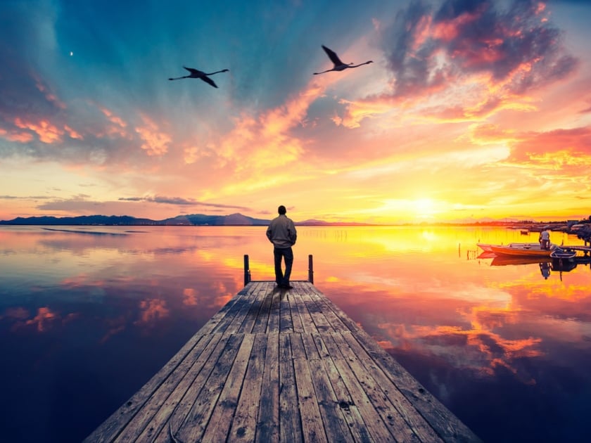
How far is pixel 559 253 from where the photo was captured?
107ft

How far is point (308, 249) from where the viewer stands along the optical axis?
160 feet

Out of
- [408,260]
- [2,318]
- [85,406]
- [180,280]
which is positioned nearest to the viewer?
[85,406]

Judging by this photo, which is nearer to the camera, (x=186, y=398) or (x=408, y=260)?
(x=186, y=398)

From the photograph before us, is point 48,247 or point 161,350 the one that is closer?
point 161,350

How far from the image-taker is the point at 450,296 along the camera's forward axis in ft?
58.8

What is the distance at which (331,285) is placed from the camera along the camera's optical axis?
20.3m

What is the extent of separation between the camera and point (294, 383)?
400 cm

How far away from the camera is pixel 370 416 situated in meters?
3.28

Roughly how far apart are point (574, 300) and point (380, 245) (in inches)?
1530

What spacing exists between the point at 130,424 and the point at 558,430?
27.9 feet

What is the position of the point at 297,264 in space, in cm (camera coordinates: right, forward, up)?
(11, 3108, -463)

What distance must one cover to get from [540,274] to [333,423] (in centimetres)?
3160

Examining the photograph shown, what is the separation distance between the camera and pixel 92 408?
6.90 meters

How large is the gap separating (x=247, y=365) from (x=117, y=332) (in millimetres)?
9645

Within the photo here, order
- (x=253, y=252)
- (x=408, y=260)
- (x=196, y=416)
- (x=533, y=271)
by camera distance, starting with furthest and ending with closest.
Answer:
(x=253, y=252) → (x=408, y=260) → (x=533, y=271) → (x=196, y=416)

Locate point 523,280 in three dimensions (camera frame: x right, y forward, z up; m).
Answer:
(17.84, 23.97, -4.65)

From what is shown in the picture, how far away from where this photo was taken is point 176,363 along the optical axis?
452 centimetres

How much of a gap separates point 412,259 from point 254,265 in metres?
18.4

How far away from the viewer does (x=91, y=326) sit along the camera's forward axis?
11.9 metres

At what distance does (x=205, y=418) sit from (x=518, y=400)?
812 cm

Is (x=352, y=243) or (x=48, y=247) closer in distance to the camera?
(x=48, y=247)

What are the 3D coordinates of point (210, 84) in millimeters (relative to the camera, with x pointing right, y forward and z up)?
(-2978, 10114, 4778)
